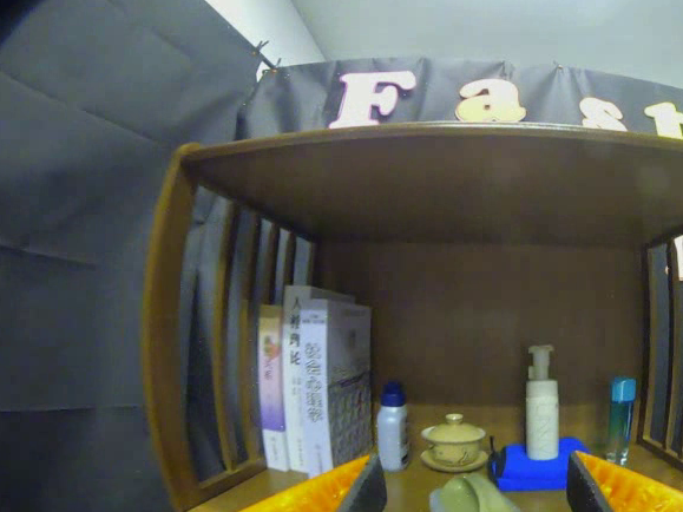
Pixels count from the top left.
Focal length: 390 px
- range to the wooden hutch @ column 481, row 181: 0.33 metres
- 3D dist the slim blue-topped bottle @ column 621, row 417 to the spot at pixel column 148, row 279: 0.56 metres
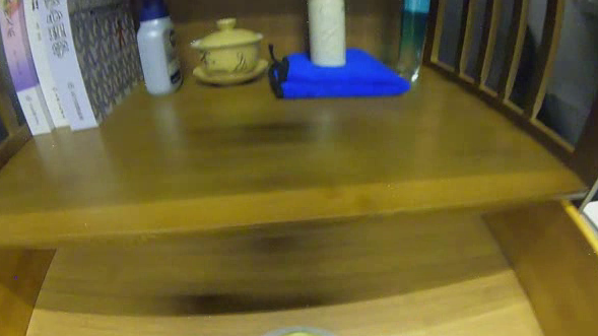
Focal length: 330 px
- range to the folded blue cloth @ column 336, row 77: 0.33 metres
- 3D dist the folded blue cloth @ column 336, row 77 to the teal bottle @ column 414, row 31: 0.14 metres
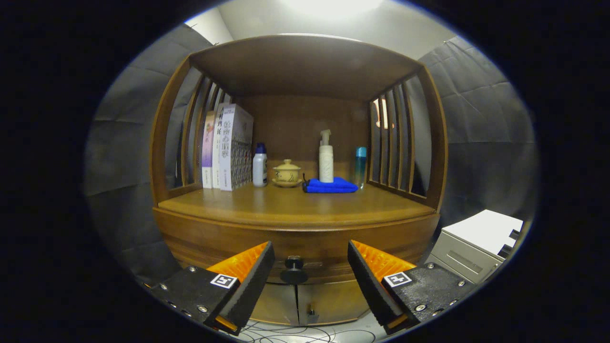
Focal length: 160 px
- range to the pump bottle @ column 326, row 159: 0.46 metres
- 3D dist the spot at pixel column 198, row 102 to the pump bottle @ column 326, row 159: 0.41 metres
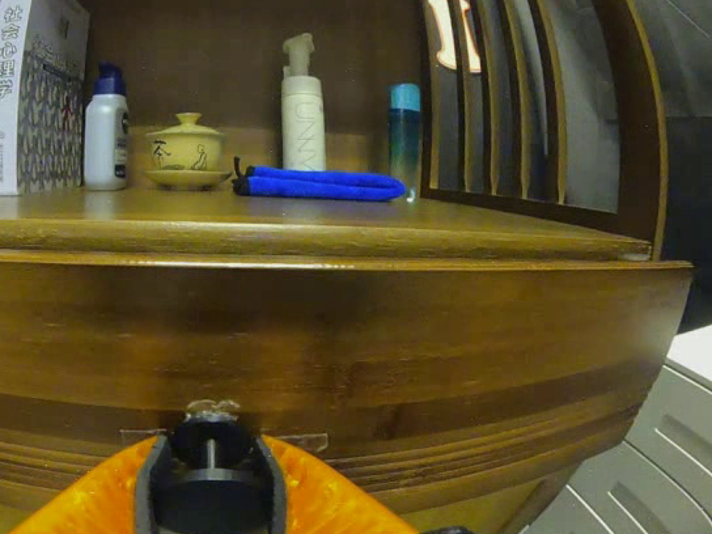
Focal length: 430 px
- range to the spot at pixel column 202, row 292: 0.14 metres
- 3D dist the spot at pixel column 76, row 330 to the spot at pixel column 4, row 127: 0.25 metres
